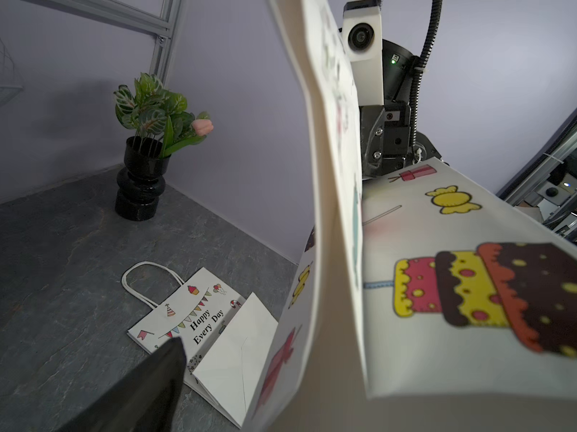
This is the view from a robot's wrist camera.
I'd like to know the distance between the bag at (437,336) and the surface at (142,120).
64.1 centimeters
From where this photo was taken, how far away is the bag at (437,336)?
6.6 centimeters
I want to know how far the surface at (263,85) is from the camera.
66.8 centimeters
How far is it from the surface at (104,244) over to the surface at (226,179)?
35.3 centimeters
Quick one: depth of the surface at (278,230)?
80.5 centimeters
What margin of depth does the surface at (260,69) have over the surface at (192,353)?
18.8 centimeters
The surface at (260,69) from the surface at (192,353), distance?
65.0 centimeters
